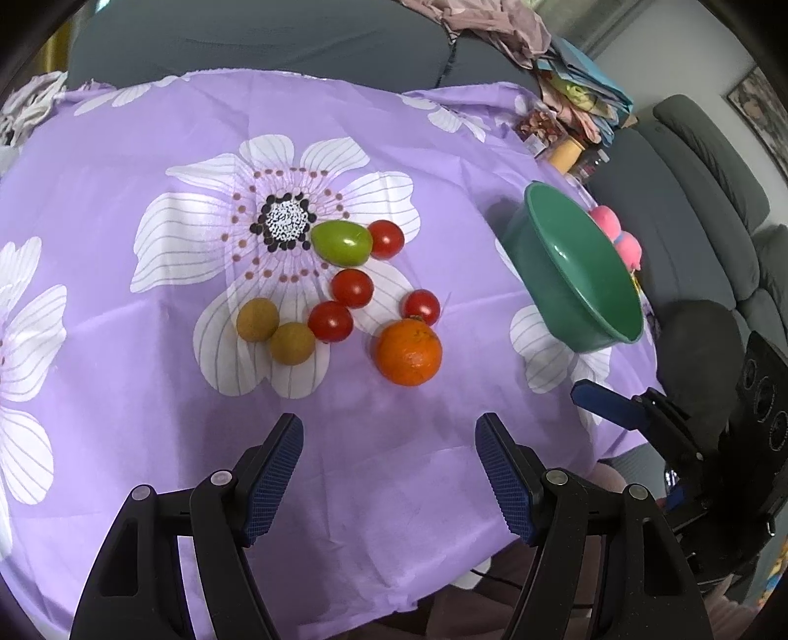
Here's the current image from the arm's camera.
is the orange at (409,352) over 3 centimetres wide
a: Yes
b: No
a
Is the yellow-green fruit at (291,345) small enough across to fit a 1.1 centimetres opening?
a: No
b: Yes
a
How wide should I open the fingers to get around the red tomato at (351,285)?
2.8 centimetres.
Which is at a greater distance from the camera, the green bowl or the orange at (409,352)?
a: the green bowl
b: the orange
a
